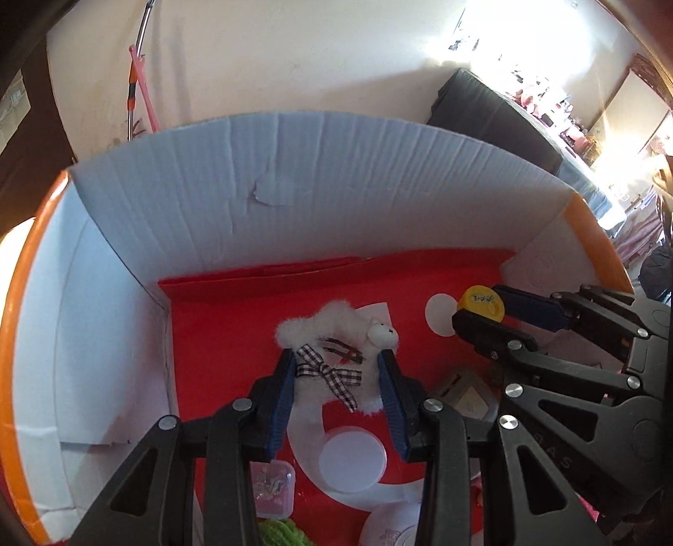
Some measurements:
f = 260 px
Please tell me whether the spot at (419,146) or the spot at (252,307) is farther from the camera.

The spot at (252,307)

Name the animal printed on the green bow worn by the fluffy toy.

The bow is black and white checked, with no animal.

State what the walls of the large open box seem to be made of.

Corrugated cardboard

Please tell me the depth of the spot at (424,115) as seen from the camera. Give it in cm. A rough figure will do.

Approx. 101cm

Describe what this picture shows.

Black gripper jaws reach into a cardboard box with a red lining, around a fluffy white item with a bow, with various small objects nearby and a bright room beyond.

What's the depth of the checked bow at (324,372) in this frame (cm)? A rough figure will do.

Approx. 13cm

